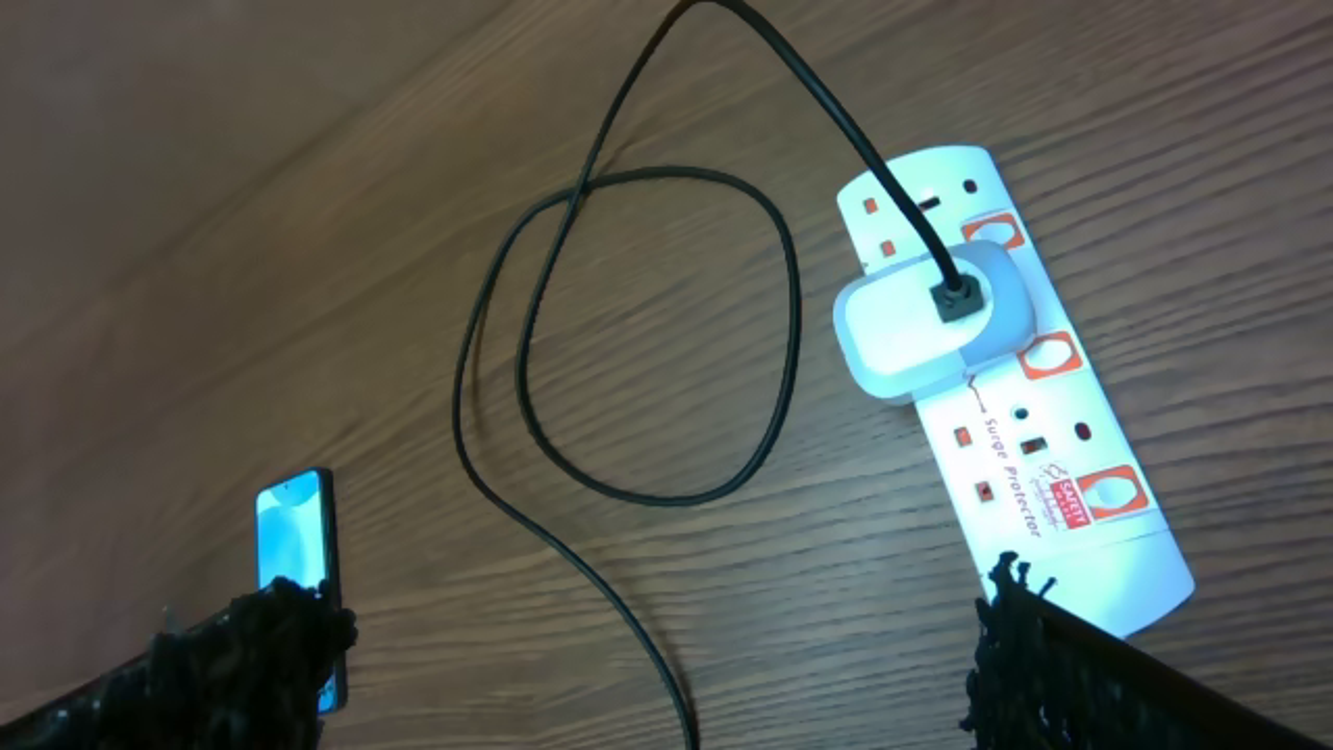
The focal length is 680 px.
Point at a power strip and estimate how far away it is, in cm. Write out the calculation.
Location: (1034, 457)
Edge pixels: (928, 435), (1088, 361)
Apparent size = √((1088 - 928)² + (435 - 361)²) = 176 px
Physical size ≈ 6.5 cm
Distance = focal length × physical size / apparent size = 680 × 6.5 / 176 = 25.1 cm
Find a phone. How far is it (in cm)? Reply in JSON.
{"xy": [294, 503], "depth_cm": 47.6}
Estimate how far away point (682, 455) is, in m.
0.35
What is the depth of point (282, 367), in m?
0.53
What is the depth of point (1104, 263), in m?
0.28
